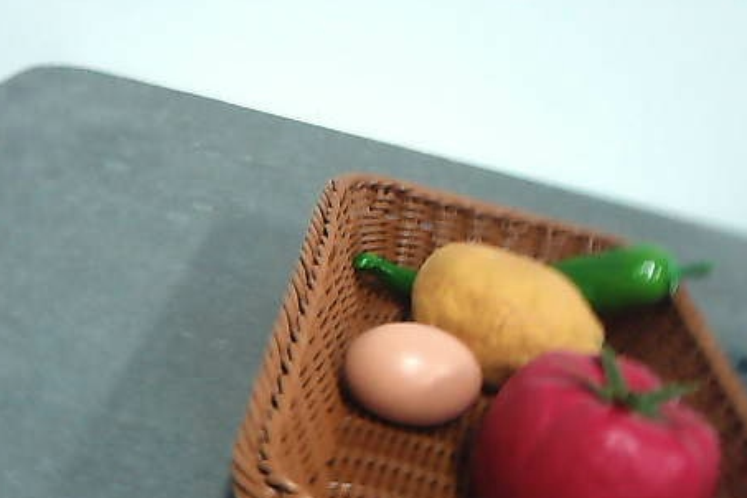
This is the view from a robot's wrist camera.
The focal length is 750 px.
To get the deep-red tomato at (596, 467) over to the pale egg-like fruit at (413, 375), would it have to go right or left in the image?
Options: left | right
left
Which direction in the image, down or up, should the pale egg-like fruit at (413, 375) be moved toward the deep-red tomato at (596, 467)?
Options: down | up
down
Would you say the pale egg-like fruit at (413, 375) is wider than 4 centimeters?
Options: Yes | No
Yes
